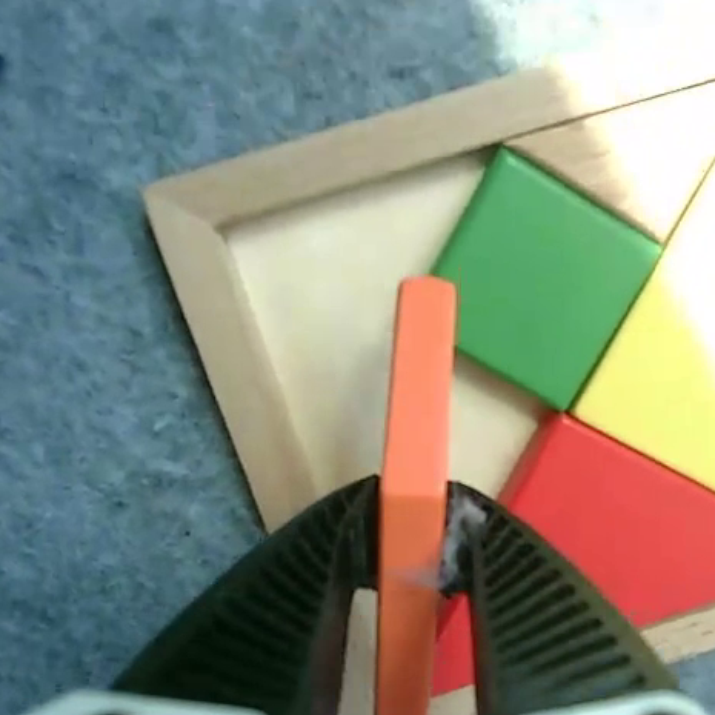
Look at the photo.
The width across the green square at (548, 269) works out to 1.4 in.
